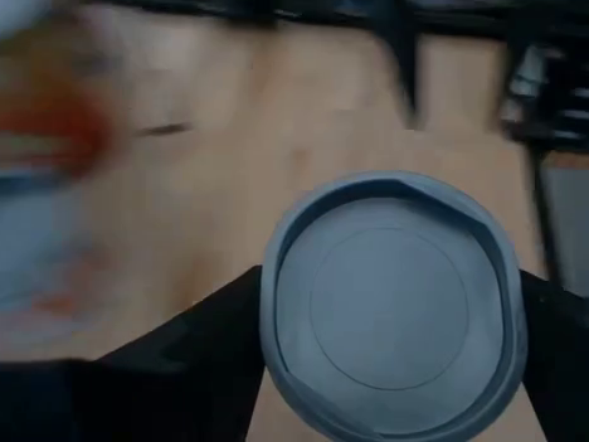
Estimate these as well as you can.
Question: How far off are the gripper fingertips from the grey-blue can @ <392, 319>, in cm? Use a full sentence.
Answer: Distance from the claw tips to the grey-blue can @ <392, 319> is estimated at 1.5cm.

